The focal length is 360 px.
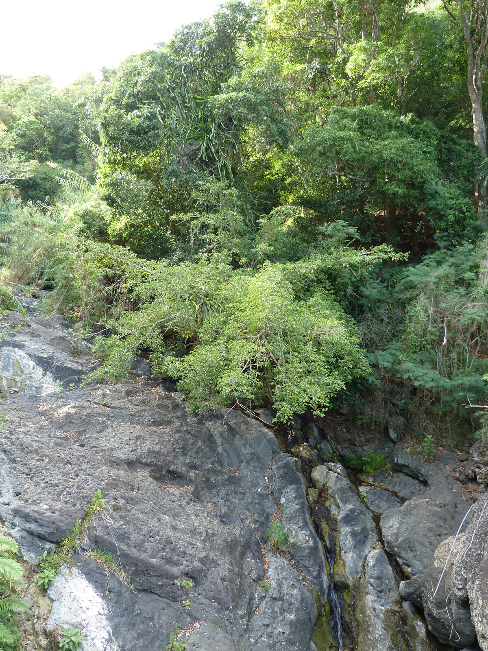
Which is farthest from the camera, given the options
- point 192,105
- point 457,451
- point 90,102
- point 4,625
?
point 90,102

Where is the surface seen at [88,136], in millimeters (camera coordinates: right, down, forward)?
(-9004, -10905, 20719)

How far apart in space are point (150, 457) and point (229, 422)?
189 cm

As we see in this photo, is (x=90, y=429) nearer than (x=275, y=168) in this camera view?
Yes

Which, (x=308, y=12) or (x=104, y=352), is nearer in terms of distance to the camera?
(x=104, y=352)

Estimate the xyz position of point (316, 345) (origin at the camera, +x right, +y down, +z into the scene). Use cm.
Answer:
(133, 36, 655)

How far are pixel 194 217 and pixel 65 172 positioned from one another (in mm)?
9980

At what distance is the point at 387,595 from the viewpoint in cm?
565

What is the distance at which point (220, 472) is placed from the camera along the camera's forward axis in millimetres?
6637

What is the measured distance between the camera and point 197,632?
4320 mm

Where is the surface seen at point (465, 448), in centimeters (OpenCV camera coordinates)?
(497, 277, 807)

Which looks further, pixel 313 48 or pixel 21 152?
pixel 21 152

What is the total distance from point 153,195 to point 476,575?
1087 centimetres

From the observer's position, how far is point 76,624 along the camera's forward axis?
370cm

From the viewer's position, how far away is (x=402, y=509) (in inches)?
276

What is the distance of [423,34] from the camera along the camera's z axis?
1109 cm

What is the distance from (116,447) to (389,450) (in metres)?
6.33

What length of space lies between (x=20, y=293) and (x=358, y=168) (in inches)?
425

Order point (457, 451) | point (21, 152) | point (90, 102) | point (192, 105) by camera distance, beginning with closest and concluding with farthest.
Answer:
1. point (457, 451)
2. point (192, 105)
3. point (90, 102)
4. point (21, 152)

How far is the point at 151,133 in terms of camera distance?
948 centimetres

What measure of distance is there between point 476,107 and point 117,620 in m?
14.5

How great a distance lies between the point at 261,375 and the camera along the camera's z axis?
668 centimetres

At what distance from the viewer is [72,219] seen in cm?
1071
